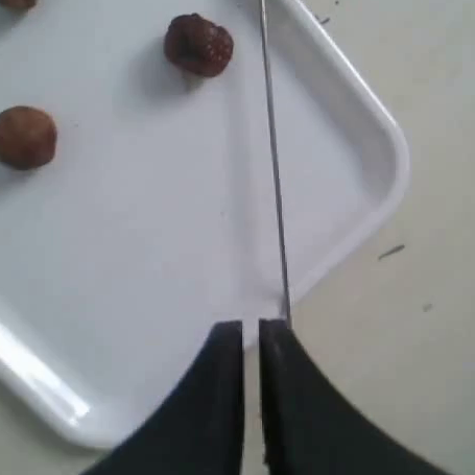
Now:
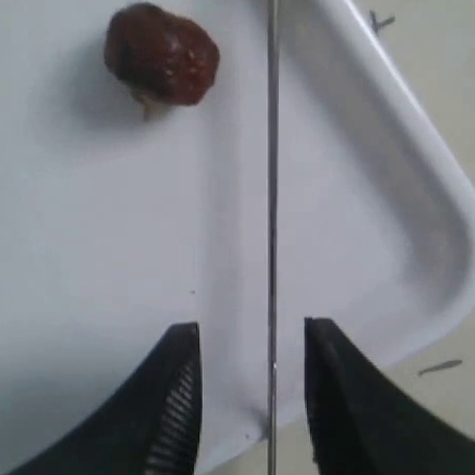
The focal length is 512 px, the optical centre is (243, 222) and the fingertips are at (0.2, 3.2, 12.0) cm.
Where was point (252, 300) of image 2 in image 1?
[265, 215]
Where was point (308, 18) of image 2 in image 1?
[284, 22]
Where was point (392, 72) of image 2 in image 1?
[336, 49]
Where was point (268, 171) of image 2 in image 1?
[266, 119]
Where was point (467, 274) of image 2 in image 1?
[394, 174]
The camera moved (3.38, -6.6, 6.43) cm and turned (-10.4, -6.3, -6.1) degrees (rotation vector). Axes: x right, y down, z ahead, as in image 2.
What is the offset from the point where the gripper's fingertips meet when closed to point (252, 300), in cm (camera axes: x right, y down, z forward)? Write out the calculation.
Same point in image 1: (265, 215)
Lens distortion: small
Corrected for the turn = (265, 215) rotated by (10.4, 6.3, 6.1) degrees = (329, 126)
Shift in y = 126 - 300 = -174 px
Pixels from centre = 126 - 222 = -96 px
Depth = (focal length * move down - pixels from centre * move ahead) / shift = (512 * (-6.6) - (-96) * 6.43) / (-174) = (-3379.2 - (-617.28)) / (-174) = -2761.92 / (-174) = 15.9 cm
Right of the camera = (x - centre x) * depth / focal length = (252 - 243) * 15.9 / 512 = 0.3 cm
Down from the camera = (y - centre y) * depth / focal length = (300 - 222) * 15.9 / 512 = 2.4 cm
Offset = (right, down, depth) - fingertips = (0.3, 2.4, 15.9) - (0.2, 3.2, 12.0) = (0.1, -0.8, 3.9) cm
If I closed now, would that point be between the fingertips? no
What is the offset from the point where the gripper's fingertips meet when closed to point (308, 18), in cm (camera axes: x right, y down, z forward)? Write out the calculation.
Same point in image 1: (284, 22)
Lens distortion: small
Corrected for the turn = (284, 22) rotated by (10.4, 6.3, 6.1) degrees = (377, -90)
Shift in y = -90 - 18 = -108 px
Pixels from centre = -90 - 222 = -312 px
Depth = (focal length * move down - pixels from centre * move ahead) / shift = (512 * (-6.6) - (-312) * 6.43) / (-108) = (-3379.2 - (-2006.16)) / (-108) = -1373.04 / (-108) = 12.7 cm
Right of the camera = (x - centre x) * depth / focal length = (308 - 243) * 12.7 / 512 = 1.6 cm
Down from the camera = (y - centre y) * depth / focal length = (18 - 222) * 12.7 / 512 = -5.1 cm
Offset = (right, down, depth) - fingertips = (1.6, -5.1, 12.7) - (0.2, 3.2, 12.0) = (1.4, -8.3, 0.7) cm
If I closed now, would that point be between the fingertips? no
